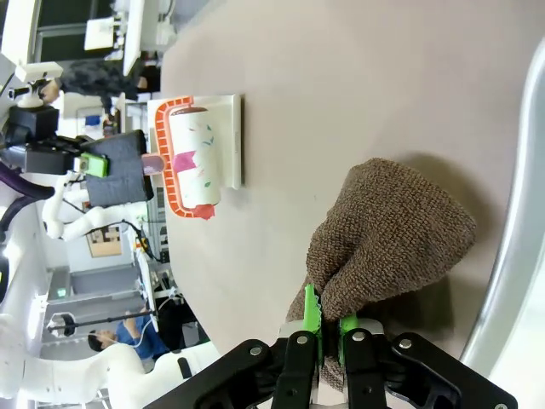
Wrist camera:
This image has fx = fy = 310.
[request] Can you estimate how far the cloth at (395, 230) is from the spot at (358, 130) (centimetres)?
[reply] Around 10.6cm, point to point.
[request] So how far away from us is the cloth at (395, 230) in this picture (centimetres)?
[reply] That's 10.8cm.
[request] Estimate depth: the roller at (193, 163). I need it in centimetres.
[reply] Approximately 30.4cm.
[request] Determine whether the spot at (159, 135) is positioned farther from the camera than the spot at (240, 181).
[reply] Nope
